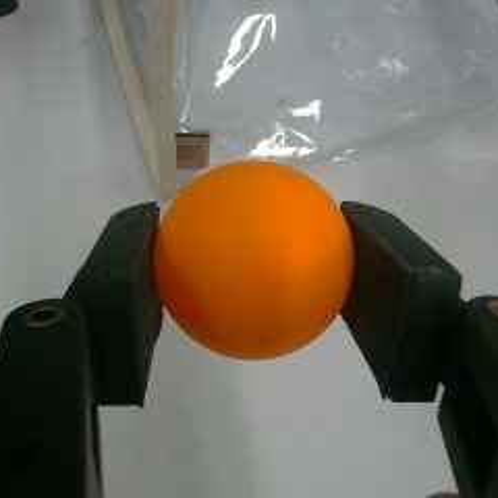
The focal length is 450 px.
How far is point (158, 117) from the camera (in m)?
0.201
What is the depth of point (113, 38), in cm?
29.0
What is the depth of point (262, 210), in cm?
8.9
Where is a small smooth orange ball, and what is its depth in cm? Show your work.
Pixel: (252, 250)
Edge pixels: (184, 190), (322, 328)
Size in pixels = sqrt((322 - 184)^2 + (328 - 190)^2) = 195 px
Physical size ≈ 4.1 cm
Depth = focal length * physical size / size in pixels = 450 * 4.1 / 195 = 9.5 cm
